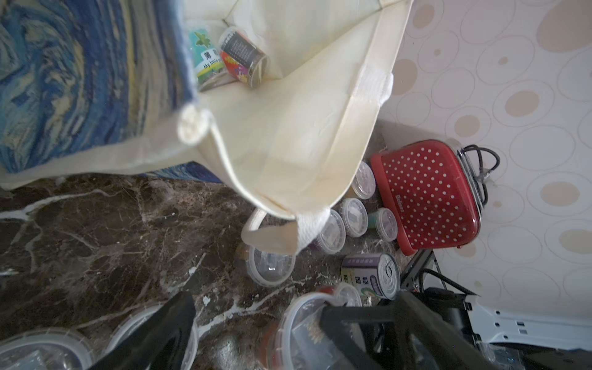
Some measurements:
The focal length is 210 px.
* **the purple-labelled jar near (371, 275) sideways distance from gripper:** Right 13.8 centimeters.
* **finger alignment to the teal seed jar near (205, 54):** Left 11.9 centimeters, up 10.9 centimeters.
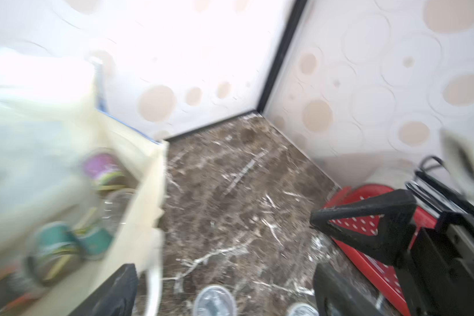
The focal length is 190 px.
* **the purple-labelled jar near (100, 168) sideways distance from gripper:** Left 22.3 centimeters.
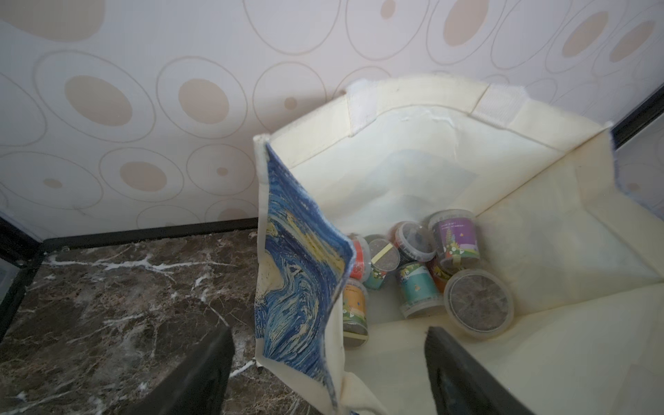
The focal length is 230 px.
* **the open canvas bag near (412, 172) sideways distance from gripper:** Right 10.9 centimeters.
